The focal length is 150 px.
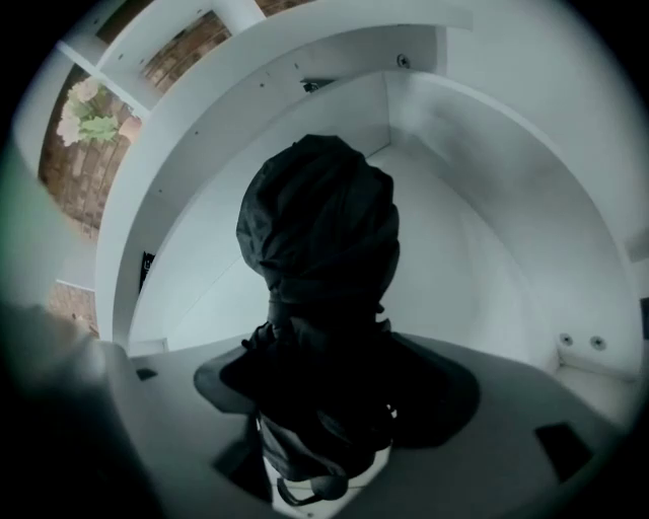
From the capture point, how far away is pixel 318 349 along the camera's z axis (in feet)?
0.24
